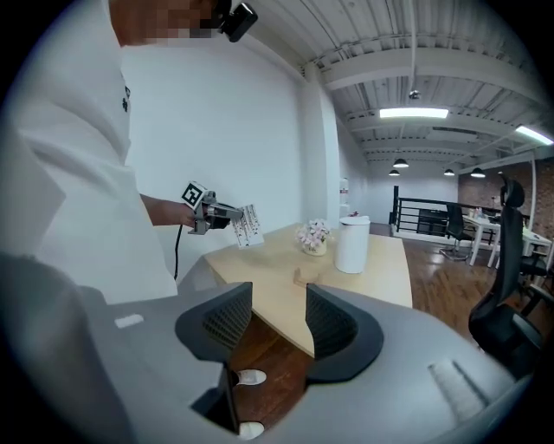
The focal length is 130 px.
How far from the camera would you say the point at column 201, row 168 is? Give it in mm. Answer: About 694mm
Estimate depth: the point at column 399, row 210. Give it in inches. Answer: About 97.6in
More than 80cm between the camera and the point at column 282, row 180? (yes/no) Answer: Yes
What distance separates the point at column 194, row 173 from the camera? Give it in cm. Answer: About 66.8cm
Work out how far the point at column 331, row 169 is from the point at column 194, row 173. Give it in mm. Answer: About 1406mm
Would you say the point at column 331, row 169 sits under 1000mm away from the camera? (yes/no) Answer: No
